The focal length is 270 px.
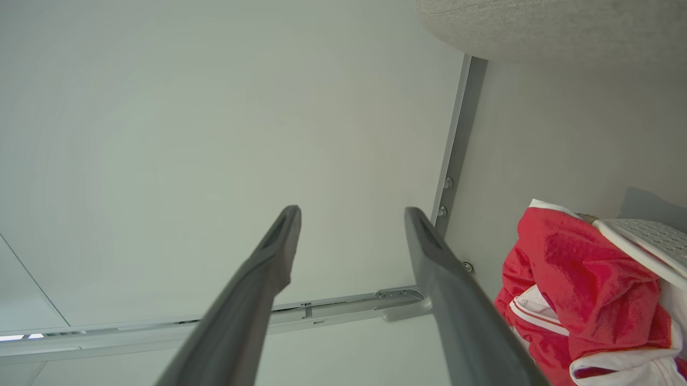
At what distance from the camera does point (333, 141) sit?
2.158 feet

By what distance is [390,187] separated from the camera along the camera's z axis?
74.6 centimetres

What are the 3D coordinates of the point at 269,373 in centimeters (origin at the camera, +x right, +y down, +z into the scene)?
(-19.1, 46.7, 66.7)

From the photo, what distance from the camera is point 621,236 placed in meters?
0.255

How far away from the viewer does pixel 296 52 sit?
0.553 m

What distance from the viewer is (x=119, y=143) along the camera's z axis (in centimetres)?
56.4

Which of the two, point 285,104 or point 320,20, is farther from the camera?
point 285,104

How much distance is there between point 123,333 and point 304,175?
2.368 feet

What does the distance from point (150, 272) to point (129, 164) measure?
33.0cm

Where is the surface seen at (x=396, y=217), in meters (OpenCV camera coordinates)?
(0.162, 0.077, 0.799)

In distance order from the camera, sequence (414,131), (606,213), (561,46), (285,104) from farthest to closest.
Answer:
(414,131)
(285,104)
(606,213)
(561,46)

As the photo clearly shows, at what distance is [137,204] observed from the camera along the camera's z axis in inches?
24.87

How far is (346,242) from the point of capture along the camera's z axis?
0.815 meters

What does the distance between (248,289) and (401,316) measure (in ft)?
2.770

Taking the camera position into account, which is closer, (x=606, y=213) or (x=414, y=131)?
(x=606, y=213)

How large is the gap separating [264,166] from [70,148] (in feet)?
1.363

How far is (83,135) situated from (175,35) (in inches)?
11.67

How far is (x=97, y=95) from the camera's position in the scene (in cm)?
51.4

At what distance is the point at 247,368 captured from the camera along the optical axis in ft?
0.201

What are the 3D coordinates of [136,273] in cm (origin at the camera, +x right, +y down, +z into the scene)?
(-58.2, 22.9, 72.2)

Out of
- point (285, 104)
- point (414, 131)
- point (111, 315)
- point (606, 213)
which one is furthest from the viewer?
point (111, 315)
